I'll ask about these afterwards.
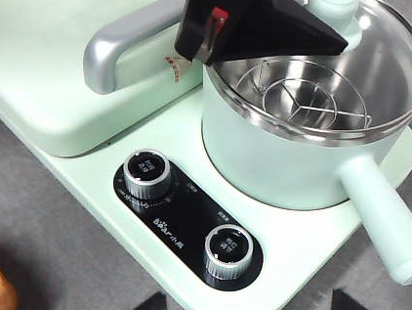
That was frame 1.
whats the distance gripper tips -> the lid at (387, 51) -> Around 26.0 centimetres
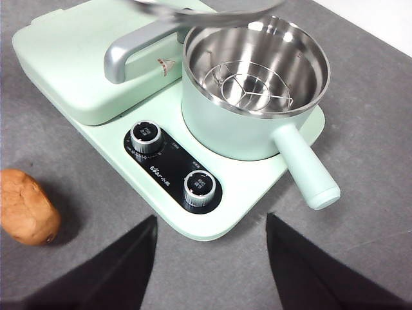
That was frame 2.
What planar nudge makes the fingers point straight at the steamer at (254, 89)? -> 5.5 centimetres to the right, 1.5 centimetres up
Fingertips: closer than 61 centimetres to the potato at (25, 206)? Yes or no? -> Yes
